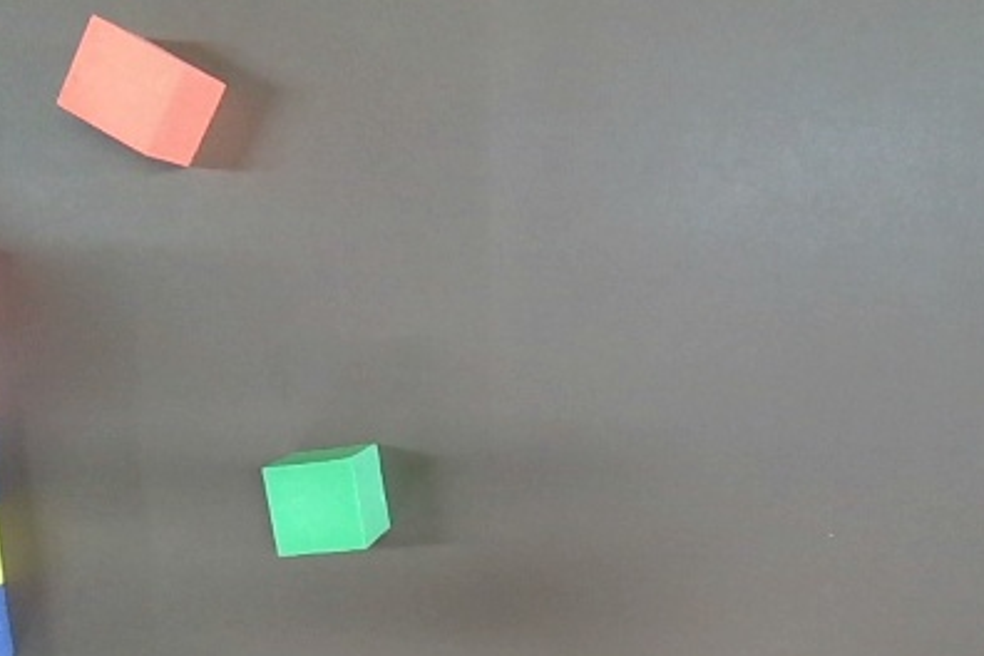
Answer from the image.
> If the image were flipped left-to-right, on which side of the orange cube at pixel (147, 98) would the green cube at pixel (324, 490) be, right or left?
left
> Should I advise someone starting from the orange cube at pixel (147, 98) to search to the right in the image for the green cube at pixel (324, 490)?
yes
